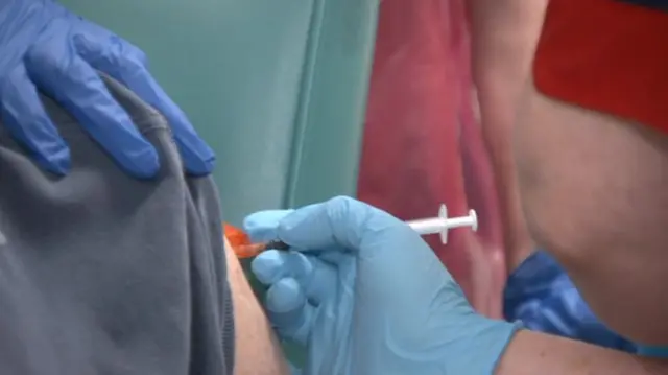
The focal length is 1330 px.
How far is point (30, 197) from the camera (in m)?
0.494
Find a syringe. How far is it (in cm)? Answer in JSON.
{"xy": [416, 226], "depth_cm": 67.2}
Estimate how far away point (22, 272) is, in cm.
48.6
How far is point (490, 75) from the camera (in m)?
0.768
